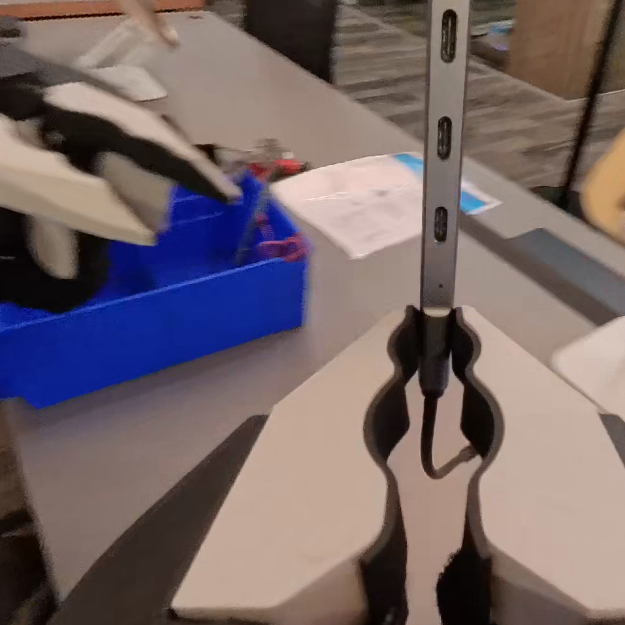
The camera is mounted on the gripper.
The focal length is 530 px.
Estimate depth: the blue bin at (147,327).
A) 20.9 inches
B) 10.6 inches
A) 20.9 inches

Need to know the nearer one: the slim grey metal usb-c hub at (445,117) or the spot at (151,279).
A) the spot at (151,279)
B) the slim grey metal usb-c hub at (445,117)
B) the slim grey metal usb-c hub at (445,117)

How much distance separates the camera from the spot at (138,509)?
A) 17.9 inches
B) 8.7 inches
A) 17.9 inches

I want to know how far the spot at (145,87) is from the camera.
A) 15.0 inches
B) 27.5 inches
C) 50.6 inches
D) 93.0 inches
C) 50.6 inches

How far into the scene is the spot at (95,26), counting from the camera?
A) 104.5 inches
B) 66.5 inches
B) 66.5 inches

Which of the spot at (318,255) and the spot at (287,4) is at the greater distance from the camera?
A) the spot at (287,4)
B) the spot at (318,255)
A) the spot at (287,4)

